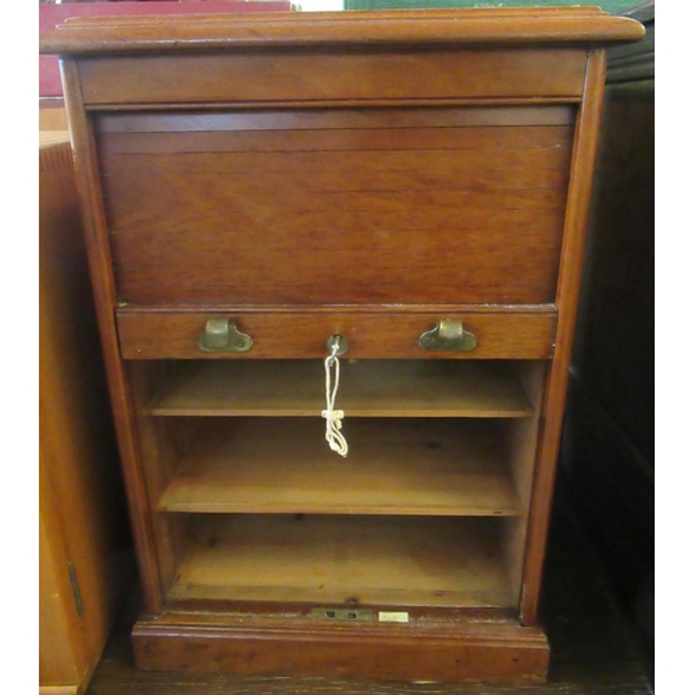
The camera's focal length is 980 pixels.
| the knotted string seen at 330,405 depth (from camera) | 91.9 cm |
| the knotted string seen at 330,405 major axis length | 10.4 cm |
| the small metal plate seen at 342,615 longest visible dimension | 6.7 cm |
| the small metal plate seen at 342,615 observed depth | 102.6 cm |
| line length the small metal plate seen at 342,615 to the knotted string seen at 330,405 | 24.9 cm |
